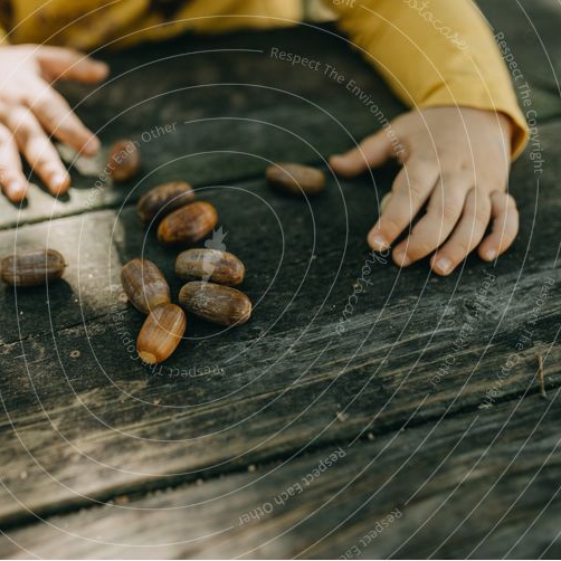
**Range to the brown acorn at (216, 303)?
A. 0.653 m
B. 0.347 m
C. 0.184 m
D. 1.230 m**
B

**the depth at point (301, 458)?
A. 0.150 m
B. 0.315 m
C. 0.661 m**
B

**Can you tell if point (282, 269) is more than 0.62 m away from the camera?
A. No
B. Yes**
A

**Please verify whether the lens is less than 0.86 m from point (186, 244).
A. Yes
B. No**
A

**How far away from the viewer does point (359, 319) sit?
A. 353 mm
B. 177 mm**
A

